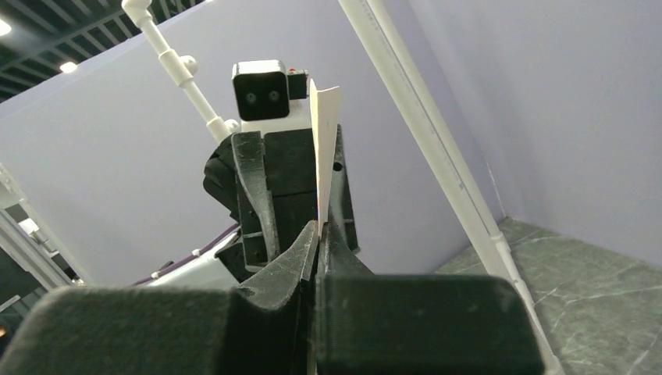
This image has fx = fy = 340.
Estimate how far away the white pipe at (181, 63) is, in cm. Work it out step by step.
Physical span ≈ 5.6 cm
Edge pixels: (168, 73), (191, 57)
Span in pixels = sqrt((191 - 168)^2 + (73 - 57)^2) = 28 px
Depth = focal length * physical span / span in pixels = 340 * 5.6 / 28 = 68.0 cm
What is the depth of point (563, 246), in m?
0.777
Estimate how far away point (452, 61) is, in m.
0.853
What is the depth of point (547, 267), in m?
0.748
